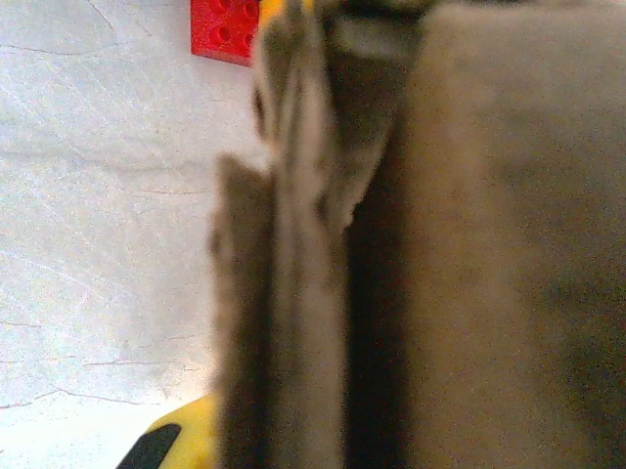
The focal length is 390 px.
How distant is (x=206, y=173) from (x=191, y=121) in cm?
3.1

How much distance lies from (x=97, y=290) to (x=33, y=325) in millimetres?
31

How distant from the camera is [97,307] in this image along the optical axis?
201mm

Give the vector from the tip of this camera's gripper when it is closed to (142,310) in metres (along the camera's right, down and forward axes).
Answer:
(-0.095, 0.007, 0.126)

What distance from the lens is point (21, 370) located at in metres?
0.182

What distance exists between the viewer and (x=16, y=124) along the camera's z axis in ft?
0.543

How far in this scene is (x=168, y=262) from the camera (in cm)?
22.5

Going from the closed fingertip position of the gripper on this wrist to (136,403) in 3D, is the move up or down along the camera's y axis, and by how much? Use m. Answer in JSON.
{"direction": "down", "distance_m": 0.064}

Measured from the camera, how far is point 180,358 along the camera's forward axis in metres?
0.241

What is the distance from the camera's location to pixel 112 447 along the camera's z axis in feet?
0.720

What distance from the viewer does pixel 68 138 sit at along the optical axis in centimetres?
18.0

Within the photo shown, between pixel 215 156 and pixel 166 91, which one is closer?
pixel 166 91

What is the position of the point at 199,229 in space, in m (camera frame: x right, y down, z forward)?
(-0.066, -0.004, 0.235)

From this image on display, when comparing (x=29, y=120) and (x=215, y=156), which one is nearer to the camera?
(x=29, y=120)

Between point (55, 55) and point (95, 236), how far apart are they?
3.37 inches

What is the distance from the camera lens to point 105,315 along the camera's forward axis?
0.205m

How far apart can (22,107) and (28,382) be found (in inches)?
5.09

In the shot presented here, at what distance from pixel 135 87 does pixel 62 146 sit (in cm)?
4.7

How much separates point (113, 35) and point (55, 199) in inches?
3.34

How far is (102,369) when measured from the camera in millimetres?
208

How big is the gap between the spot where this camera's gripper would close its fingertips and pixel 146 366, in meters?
0.169

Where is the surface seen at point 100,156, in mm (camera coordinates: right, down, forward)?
(-104, -40, 191)

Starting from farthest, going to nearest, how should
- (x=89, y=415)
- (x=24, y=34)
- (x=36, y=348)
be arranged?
(x=89, y=415) > (x=36, y=348) > (x=24, y=34)

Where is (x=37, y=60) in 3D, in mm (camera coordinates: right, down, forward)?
(-119, -77, 167)

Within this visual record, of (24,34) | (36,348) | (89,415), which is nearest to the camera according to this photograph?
(24,34)
